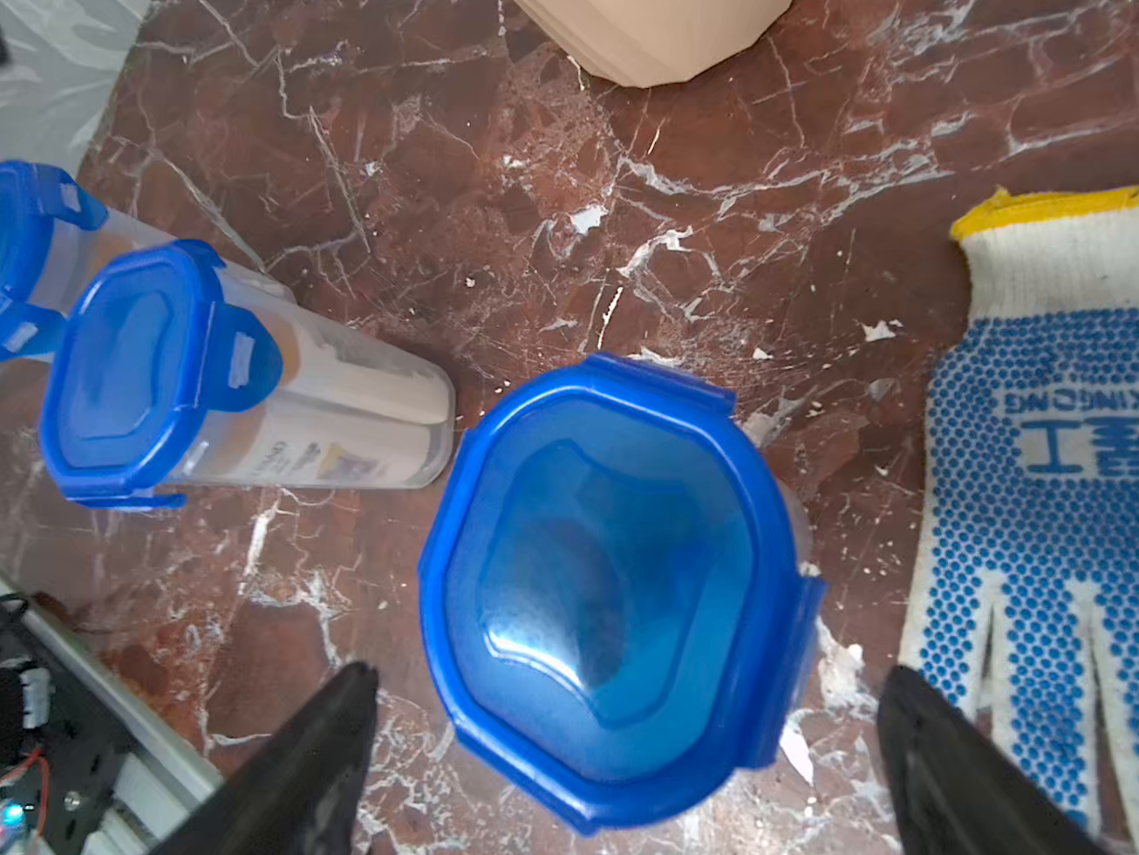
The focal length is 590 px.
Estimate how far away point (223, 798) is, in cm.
6.7
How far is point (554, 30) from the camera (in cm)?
29.7
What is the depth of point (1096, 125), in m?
0.24
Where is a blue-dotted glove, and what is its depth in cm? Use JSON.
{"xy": [1132, 417], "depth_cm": 21.2}
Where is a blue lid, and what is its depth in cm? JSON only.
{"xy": [620, 602], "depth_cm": 11.9}
